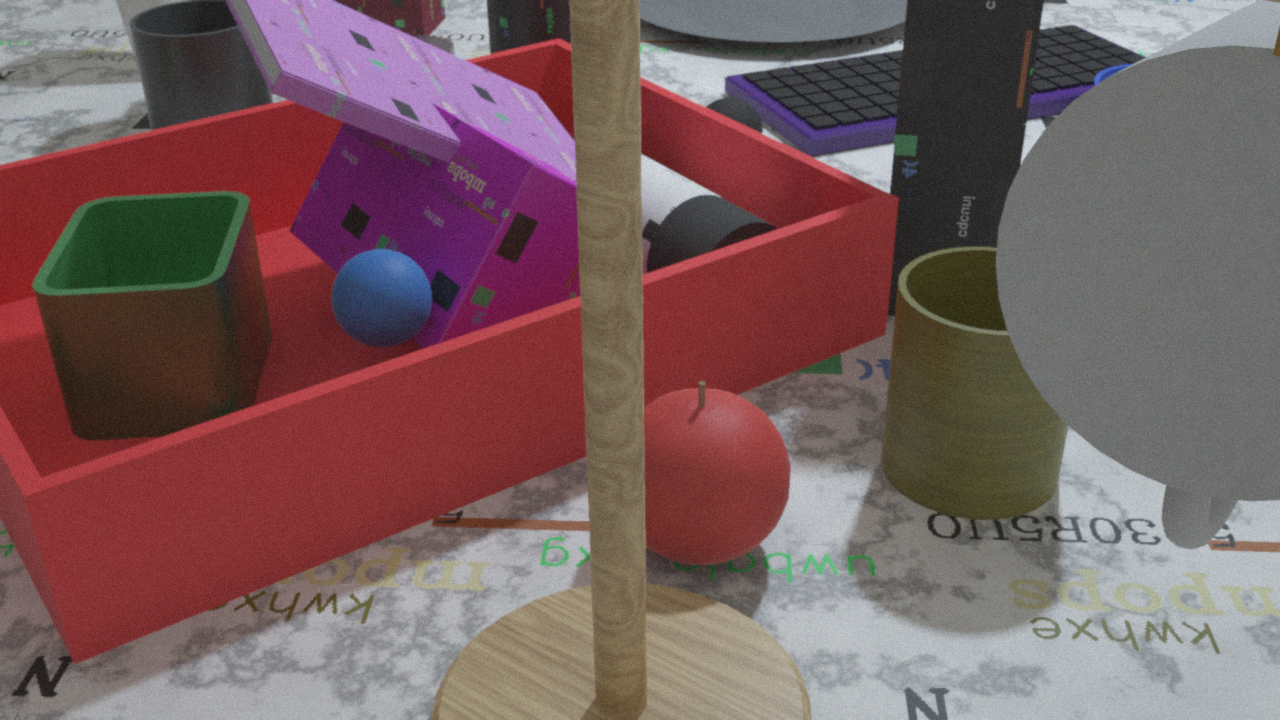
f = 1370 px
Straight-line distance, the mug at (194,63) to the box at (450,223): 34.0cm.
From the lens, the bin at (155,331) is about 58.6cm away.
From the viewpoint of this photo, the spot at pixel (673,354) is 60.7cm away.
